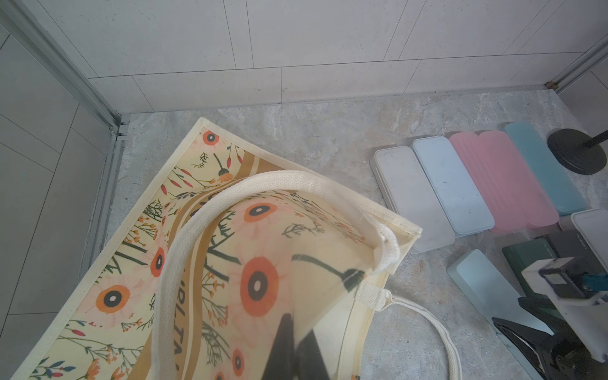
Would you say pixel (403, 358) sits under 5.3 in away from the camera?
No
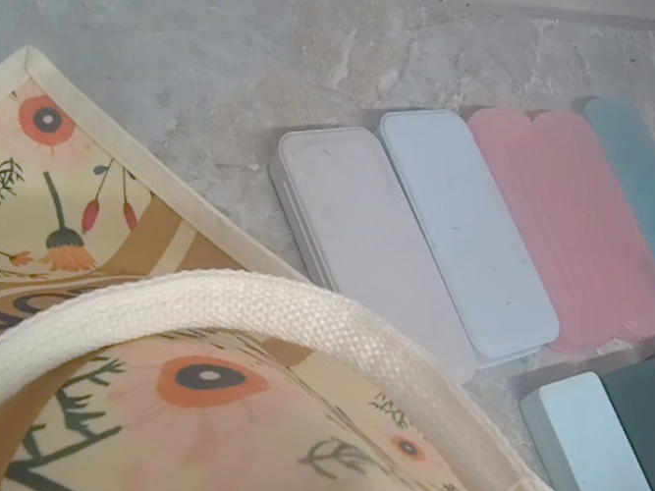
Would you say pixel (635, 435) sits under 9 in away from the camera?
No
